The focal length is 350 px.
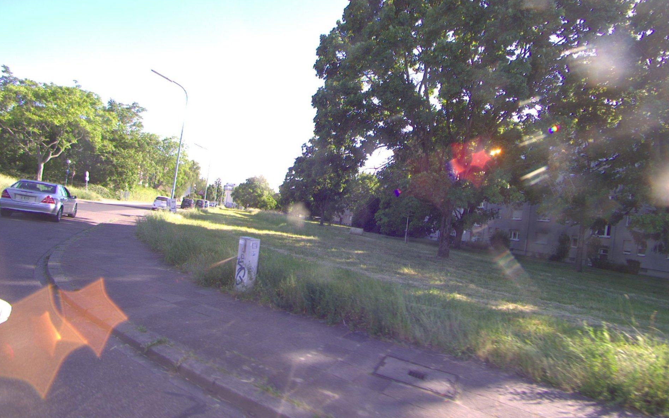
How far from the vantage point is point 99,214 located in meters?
20.2

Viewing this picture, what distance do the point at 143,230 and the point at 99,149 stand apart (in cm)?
3664

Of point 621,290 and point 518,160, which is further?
point 518,160

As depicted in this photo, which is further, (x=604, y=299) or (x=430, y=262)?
(x=430, y=262)

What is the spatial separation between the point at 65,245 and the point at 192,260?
3927 mm

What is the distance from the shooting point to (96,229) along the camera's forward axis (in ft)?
42.7

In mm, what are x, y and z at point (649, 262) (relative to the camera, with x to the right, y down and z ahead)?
(29637, 4915, 32390)

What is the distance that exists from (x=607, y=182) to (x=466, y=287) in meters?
18.5

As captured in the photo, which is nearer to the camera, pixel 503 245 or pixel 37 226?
pixel 37 226

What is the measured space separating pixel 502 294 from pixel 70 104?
44.8m

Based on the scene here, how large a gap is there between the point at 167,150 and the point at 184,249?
240ft

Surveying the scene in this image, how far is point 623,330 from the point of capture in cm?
594

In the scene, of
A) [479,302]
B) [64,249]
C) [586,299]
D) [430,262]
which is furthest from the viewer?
[430,262]

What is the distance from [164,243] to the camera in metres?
8.05

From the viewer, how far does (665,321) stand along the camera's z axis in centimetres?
770

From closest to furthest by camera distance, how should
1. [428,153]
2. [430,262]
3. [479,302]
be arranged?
[479,302], [430,262], [428,153]

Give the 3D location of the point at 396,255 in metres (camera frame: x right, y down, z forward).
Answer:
(2.78, 2.01, 15.36)

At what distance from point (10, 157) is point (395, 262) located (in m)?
53.2

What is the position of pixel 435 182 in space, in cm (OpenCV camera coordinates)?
(394, -98, 1361)

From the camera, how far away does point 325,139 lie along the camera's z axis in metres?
15.3

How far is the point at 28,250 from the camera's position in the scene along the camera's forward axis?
795cm

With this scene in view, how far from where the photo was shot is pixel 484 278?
1152 cm

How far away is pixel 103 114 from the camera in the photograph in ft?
141
